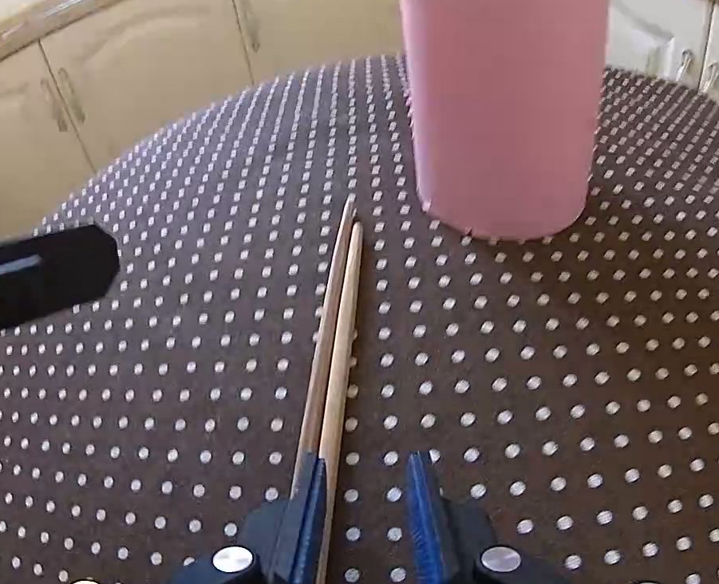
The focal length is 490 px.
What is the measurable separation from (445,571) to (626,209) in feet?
0.66

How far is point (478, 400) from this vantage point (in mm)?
151

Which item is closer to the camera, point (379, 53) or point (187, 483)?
point (187, 483)

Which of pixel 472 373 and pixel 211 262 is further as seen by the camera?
pixel 211 262

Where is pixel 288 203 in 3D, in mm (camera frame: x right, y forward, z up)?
(-35, 241, 45)

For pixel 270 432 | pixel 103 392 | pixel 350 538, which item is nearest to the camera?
pixel 350 538

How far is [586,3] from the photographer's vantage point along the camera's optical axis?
0.434 ft

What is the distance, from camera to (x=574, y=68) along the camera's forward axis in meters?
0.15

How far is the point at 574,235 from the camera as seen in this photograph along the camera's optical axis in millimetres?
200

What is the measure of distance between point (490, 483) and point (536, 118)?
0.13 meters

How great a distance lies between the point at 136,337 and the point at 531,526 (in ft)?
0.55

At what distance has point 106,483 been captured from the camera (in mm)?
148

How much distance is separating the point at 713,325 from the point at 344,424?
0.488 ft

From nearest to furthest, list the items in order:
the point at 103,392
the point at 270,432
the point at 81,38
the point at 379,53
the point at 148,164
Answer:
the point at 270,432 → the point at 103,392 → the point at 148,164 → the point at 81,38 → the point at 379,53

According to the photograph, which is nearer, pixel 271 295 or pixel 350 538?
pixel 350 538

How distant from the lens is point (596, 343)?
15.9 cm

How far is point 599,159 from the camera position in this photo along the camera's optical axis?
0.24 metres

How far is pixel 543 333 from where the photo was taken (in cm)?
16.6

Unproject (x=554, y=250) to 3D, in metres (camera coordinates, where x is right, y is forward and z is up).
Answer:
(0.081, 0.195, 0.019)

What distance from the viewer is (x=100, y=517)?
0.451ft

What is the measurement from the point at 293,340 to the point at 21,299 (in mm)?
106

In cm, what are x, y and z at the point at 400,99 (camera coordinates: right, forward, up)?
(2.7, 31.0, 13.0)

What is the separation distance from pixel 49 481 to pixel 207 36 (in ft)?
3.44
